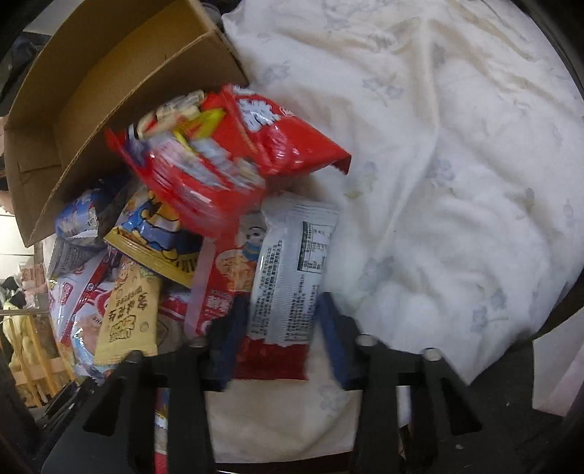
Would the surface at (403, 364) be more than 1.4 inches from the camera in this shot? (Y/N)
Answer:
Y
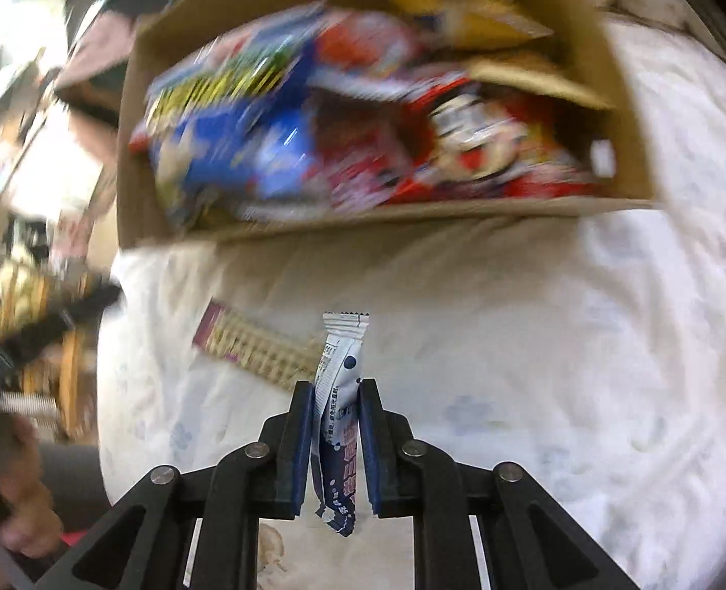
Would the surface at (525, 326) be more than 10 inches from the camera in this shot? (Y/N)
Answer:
N
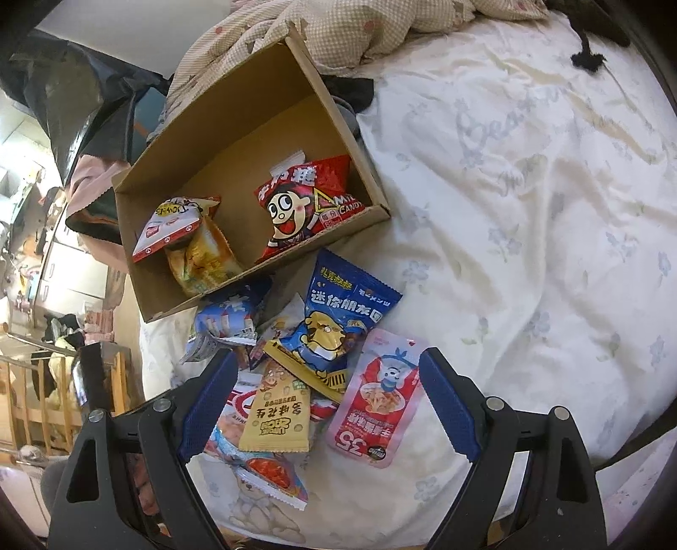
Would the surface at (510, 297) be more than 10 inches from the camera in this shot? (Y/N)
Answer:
N
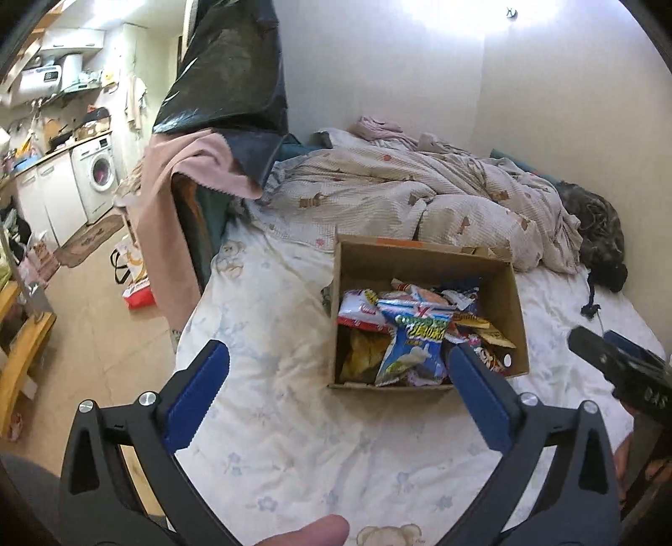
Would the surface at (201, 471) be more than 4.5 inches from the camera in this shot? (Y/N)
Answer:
Y
